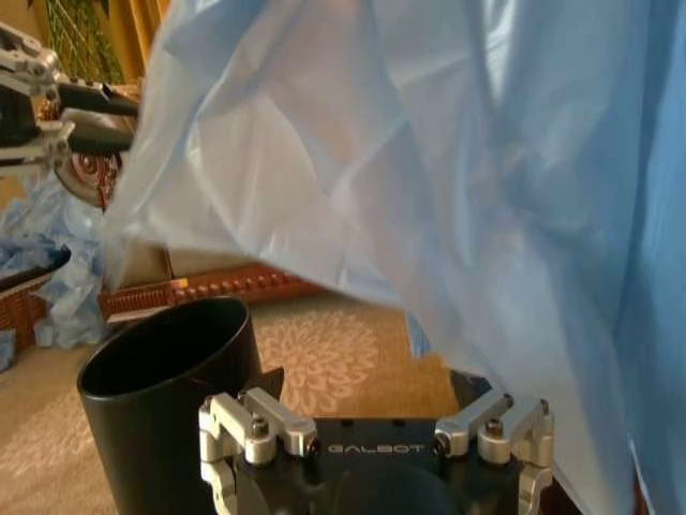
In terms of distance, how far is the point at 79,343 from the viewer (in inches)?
48.76

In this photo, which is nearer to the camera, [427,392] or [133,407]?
[133,407]

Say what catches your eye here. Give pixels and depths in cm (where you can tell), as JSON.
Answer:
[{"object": "bag", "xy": [429, 162]}, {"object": "bin", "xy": [161, 396], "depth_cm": 37.9}]

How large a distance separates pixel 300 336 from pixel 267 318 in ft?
0.620

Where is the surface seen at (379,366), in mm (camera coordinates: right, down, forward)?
(79, 178, 813)

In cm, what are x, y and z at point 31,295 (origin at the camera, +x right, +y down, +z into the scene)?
(-119.4, 8.9, 131.3)

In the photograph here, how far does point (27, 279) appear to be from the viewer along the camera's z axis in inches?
52.29

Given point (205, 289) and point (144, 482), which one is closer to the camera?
point (144, 482)

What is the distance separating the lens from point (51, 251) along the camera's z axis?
1.381 meters

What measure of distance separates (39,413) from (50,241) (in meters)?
0.656

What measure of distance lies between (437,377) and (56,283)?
137.6 cm

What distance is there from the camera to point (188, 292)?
1074 millimetres

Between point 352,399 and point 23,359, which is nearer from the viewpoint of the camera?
point 352,399

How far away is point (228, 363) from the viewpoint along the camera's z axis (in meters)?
0.423

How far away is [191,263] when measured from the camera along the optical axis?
1.059m

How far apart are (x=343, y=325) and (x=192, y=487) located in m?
0.623

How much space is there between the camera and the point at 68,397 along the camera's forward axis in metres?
0.965

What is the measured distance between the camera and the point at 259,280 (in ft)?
3.426
